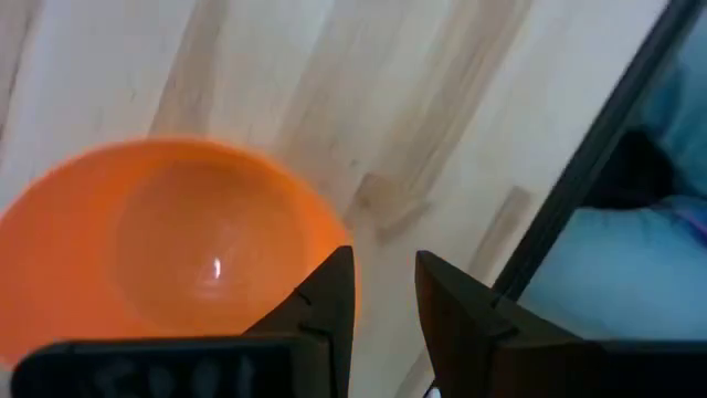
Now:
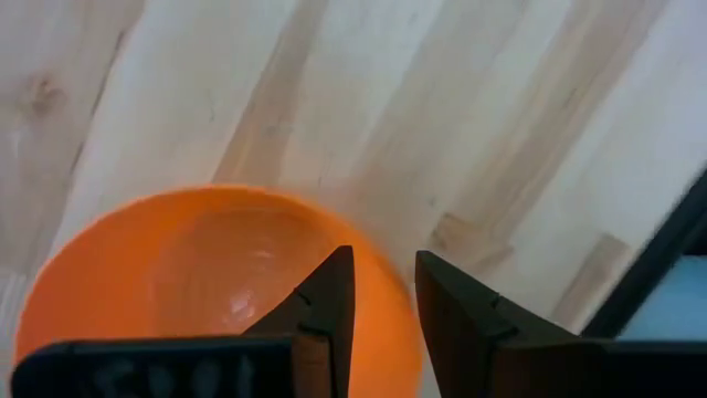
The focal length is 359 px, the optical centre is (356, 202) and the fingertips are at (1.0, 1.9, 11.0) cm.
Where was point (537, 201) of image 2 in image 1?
[450, 159]
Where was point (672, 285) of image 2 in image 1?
[572, 233]
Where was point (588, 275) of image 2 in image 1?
[499, 228]
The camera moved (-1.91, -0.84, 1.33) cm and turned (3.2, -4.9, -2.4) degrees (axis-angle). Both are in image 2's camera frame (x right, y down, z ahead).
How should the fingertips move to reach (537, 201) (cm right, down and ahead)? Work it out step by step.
Same point in image 1: (450, 159)
Lens distortion: small
Without the rotation = (450, 159) rotated by (-3.2, 4.9, 2.4) degrees = (484, 183)
Parallax in x = 484 − 537 = -53 px
Pixels from centre = 484 − 356 = 128 px
Depth = (focal length × move right − pixels from centre × move ahead) ÷ parallax = (359 × (-1.91) − 128 × 1.33) ÷ (-53) = (-685.69 − 170.24) ÷ (-53) = -855.93 ÷ (-53) = 16.1 cm
Right of the camera = (x − centre x) × depth ÷ focal length = (537 − 356) × 16.1 ÷ 359 = 8.1 cm
Down from the camera = (y − centre y) × depth ÷ focal length = (201 − 202) × 16.1 ÷ 359 = 0.0 cm
From the fingertips = (right, down, depth) − fingertips = (8.1, 0.0, 16.1) − (1.0, 1.9, 11.0) = (7.1, -1.9, 5.1) cm
If I closed now, would that point be between the fingertips? no
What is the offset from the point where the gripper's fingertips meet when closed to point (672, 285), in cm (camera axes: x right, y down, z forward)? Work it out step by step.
Same point in image 1: (572, 233)
Lens distortion: small
Without the rotation = (572, 233) rotated by (-3.2, 4.9, 2.4) degrees = (616, 266)
Parallax in x = 616 − 672 = -56 px
Pixels from centre = 616 − 356 = 260 px
Depth = (focal length × move right − pixels from centre × move ahead) ÷ parallax = (359 × (-1.91) − 260 × 1.33) ÷ (-56) = (-685.69 − 345.8) ÷ (-56) = -1031.49 ÷ (-56) = 18.4 cm
Right of the camera ≈ 16.4 cm
Down from the camera ≈ 4.3 cm
From the fingertips = (right, down, depth) − fingertips = (16.4, 4.3, 18.4) − (1.0, 1.9, 11.0) = (15.4, 2.4, 7.4) cm
If I closed now, would that point be between the fingertips? no
